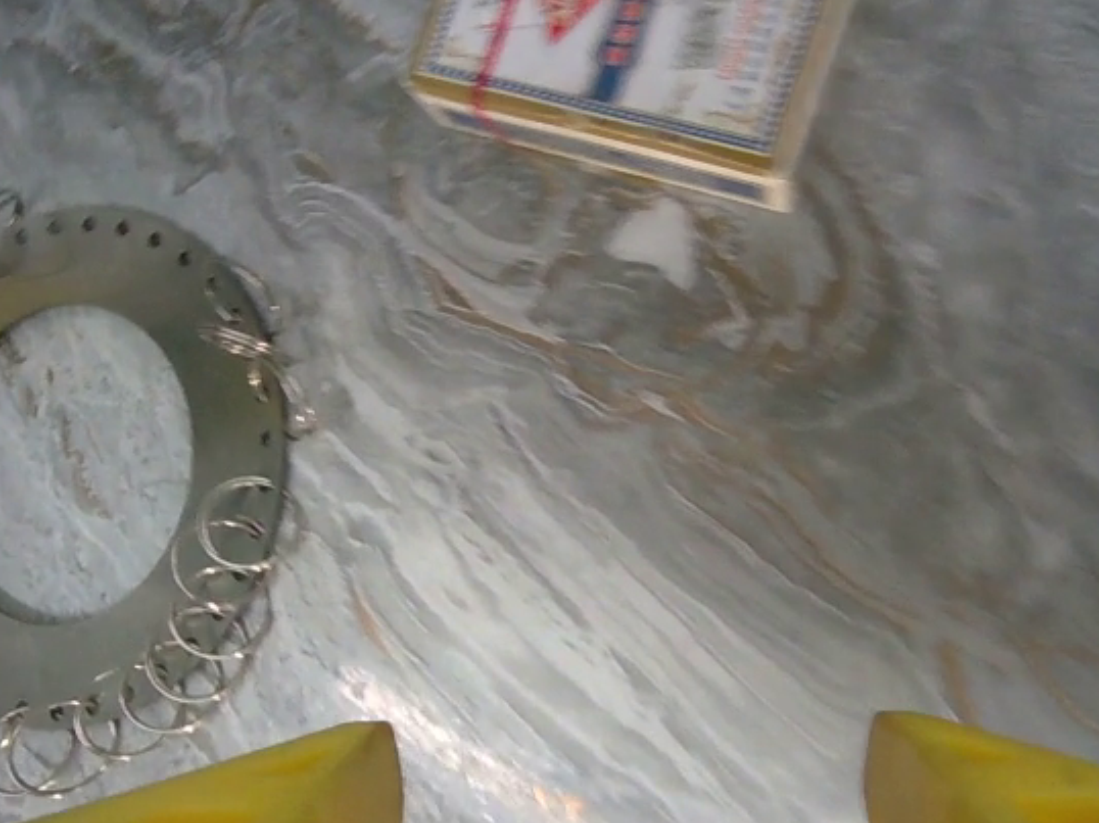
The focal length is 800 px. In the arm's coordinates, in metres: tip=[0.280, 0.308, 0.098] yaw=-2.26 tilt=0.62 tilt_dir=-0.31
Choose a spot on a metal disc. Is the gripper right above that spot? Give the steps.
Metal disc: at (125, 260)
Going straight down, the gripper lands at: (728, 666)
Gap right in the image ~ -0.158 m
Gap up in the image ~ 0.105 m
Image right, in the arm's axes = (cos(yaw), sin(yaw)) = (cos(-2.26), sin(-2.26)) = (-0.636, -0.772)
Image up, in the arm's axes = (-sin(yaw), cos(yaw)) = (0.772, -0.636)
Move = gap right * image right + gap up * image up = -0.158 * (-0.636, -0.772) + 0.105 * (0.772, -0.636) = (0.182, 0.055) m
Goal = tip + move = (0.280, 0.308) + (0.182, 0.055) = (0.462, 0.363) m
Length of the move = sqrt(0.182**2 + 0.055**2) = 0.190 m
Lined up (within 0.02 m)? 0.190 >= 0.02, so no
